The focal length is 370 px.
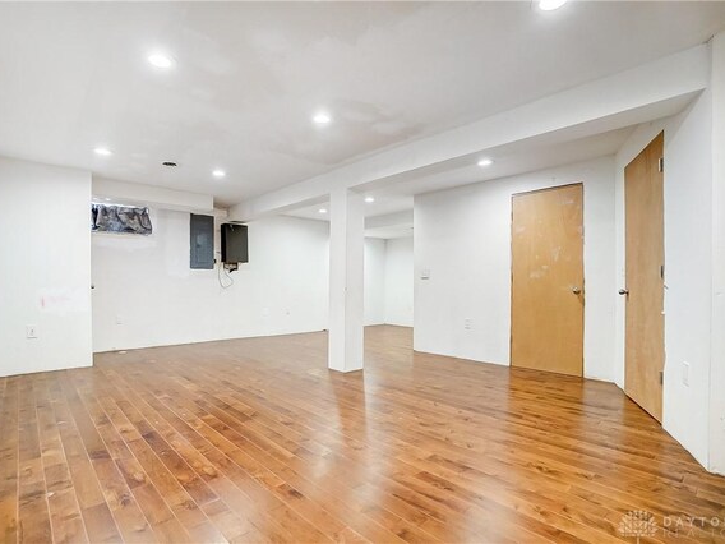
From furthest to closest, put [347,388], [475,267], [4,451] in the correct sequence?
[475,267], [347,388], [4,451]

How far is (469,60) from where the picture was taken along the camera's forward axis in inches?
90.7

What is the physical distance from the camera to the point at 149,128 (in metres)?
3.27

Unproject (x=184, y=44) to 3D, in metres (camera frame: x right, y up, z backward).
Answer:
(-1.02, 1.30, -2.09)

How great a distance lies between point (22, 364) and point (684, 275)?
6.31 metres

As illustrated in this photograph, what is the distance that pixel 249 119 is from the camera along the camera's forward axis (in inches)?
123

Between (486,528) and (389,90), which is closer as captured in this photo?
(486,528)

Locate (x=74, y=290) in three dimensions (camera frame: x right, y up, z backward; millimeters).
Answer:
(-3556, -229, -4470)

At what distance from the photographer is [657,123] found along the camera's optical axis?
9.46 ft

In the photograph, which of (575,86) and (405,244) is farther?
(405,244)

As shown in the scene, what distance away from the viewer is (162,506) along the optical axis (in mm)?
1727

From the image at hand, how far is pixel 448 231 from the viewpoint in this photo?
5.48 m

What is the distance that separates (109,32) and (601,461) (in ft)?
12.2

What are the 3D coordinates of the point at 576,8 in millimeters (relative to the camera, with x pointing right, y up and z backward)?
(1055, 1304, -1863)

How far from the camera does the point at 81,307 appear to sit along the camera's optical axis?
14.8 feet

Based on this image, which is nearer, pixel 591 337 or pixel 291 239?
pixel 591 337

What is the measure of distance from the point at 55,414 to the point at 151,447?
49.4 inches

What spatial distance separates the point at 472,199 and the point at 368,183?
183cm

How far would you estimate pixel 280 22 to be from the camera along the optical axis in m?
1.92

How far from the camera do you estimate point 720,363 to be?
6.83 feet

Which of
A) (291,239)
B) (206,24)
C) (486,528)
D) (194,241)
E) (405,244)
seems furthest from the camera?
(405,244)

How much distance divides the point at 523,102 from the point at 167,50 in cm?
245

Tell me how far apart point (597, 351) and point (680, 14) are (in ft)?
10.7
